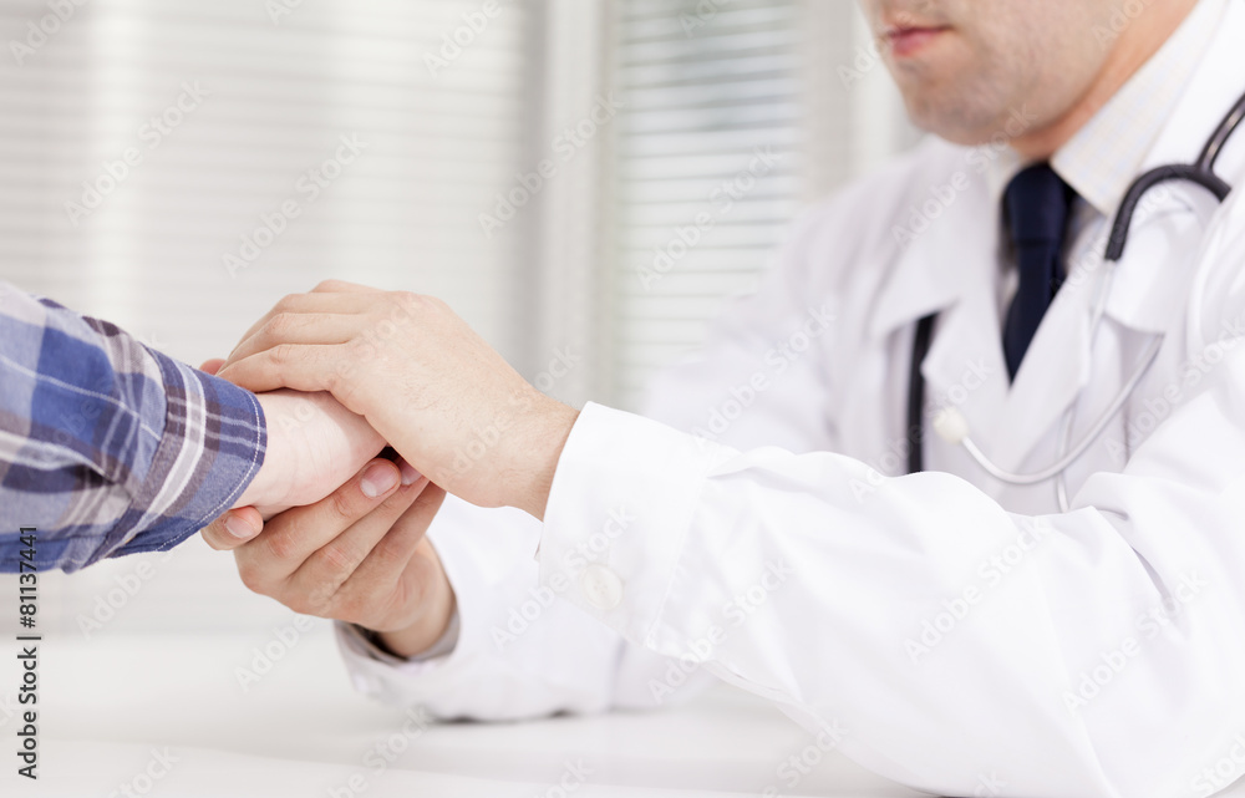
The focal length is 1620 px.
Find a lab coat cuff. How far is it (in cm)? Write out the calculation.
Pixel: (624, 518)
Opposite edges: (609, 625), (639, 416)
Apparent size = √((639 - 609)² + (625 - 416)²) = 211 px
Actual size ≈ 11.5 cm
Depth = focal length · actual size / apparent size = 1620 · 11.5 / 211 = 88.3 cm
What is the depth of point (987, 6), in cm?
118.5
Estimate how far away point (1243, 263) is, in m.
1.016
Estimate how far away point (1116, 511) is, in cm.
90.1
